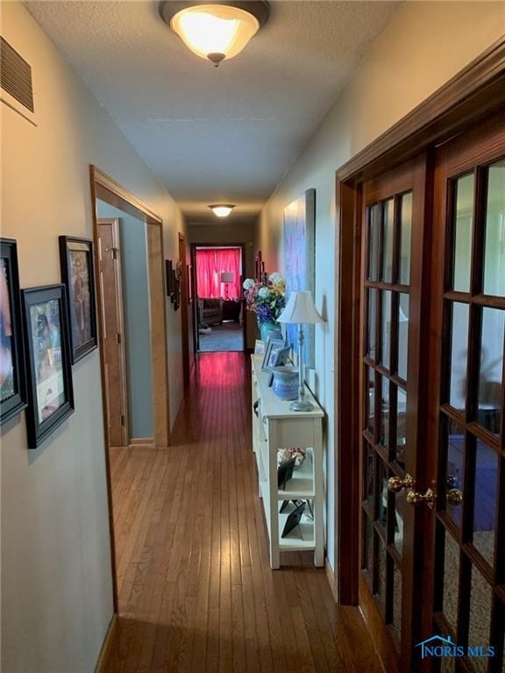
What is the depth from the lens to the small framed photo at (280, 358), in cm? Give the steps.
Edges: (280, 347), (280, 366)
Physical size parallel to the image plane: about 12.9 cm
Size in the image = 366 - 347 = 19 px
Focal length: about 470 px
Depth = focal length * physical size / size in the image = 470 * 12.9 / 19 = 319.1 cm
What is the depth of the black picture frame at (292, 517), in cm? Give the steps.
Edges: (294, 500), (286, 537)
Physical size parallel to the image plane: about 21.7 cm
Size in the image = sqrt((294 - 286)^2 + (537 - 500)^2) = 38 px
Depth = focal length * physical size / size in the image = 470 * 21.7 / 38 = 268.4 cm
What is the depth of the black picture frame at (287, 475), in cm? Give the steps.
Edges: (289, 458), (279, 489)
Physical size parallel to the image plane: about 18.4 cm
Size in the image = sqrt((289 - 279)^2 + (489 - 458)^2) = 33 px
Depth = focal length * physical size / size in the image = 470 * 18.4 / 33 = 262.1 cm
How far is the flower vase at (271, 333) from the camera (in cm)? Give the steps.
Edges: (259, 332), (281, 332)
Physical size parallel to the image plane: about 19.3 cm
Size in the image = 281 - 259 = 22 px
Depth = focal length * physical size / size in the image = 470 * 19.3 / 22 = 412.3 cm
